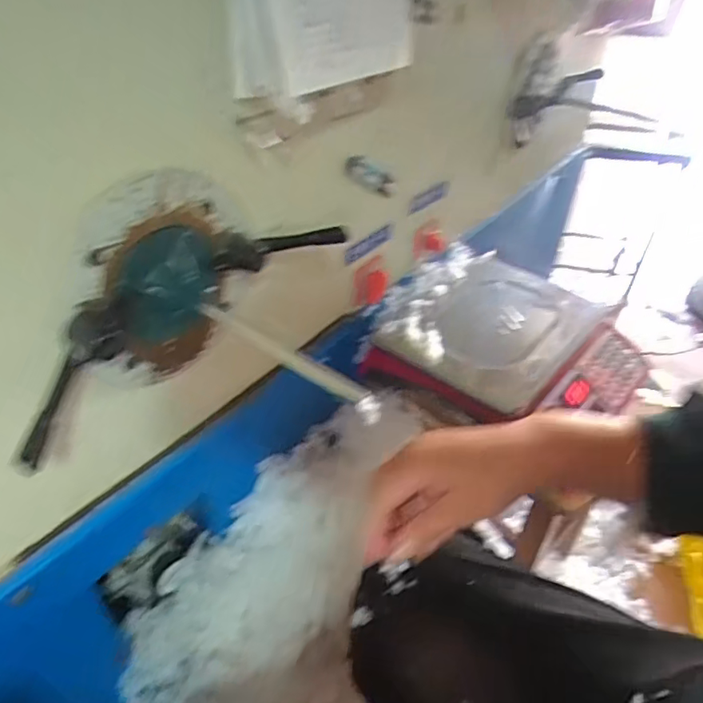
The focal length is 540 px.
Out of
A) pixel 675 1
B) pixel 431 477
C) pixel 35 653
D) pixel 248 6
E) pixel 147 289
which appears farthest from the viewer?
pixel 675 1

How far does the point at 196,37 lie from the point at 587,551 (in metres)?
1.057

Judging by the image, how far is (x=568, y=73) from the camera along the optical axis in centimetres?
98.4

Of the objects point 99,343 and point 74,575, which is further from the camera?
point 74,575

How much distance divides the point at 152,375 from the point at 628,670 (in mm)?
469

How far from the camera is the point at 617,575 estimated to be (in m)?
1.031

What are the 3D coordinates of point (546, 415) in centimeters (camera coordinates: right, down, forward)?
(14.0, 4.6, 38.8)

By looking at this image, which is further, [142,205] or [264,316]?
[264,316]

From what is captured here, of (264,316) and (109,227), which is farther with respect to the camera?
(264,316)

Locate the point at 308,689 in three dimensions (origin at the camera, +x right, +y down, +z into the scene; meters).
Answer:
(-0.052, 0.416, 0.665)

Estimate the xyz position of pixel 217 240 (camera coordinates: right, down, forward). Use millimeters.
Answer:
(-124, -102, 500)

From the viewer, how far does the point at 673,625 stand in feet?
3.259

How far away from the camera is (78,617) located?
1.916 feet

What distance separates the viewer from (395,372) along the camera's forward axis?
0.767 m

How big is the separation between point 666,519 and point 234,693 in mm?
524

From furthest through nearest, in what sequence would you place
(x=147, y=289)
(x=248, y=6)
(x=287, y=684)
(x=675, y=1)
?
(x=675, y=1) → (x=287, y=684) → (x=147, y=289) → (x=248, y=6)

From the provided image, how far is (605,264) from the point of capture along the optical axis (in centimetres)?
198.3

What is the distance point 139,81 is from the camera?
0.466m

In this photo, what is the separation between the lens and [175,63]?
1.431ft

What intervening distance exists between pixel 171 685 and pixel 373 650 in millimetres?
357

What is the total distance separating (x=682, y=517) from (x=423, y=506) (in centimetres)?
19.0

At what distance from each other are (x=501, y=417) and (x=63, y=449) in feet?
1.586

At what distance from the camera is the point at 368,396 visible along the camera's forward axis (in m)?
0.386
